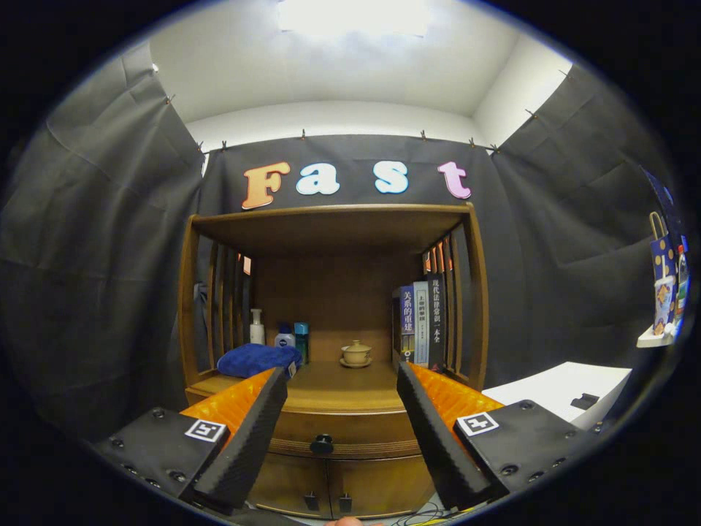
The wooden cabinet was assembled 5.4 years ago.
Can you tell how far the point near (334, 391) is from the camera? 42.8 cm
Determine the distance from the point near (345, 431) to the blue cloth near (255, 359). 29.1 cm
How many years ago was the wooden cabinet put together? 5.4 years ago
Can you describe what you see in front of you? A wooden cabinet holds a folded blue cloth, some bottles, a lidded cup on a saucer and a few upright books, with colourful letters on the dark fabric above it and two gripper fingers in the foreground.
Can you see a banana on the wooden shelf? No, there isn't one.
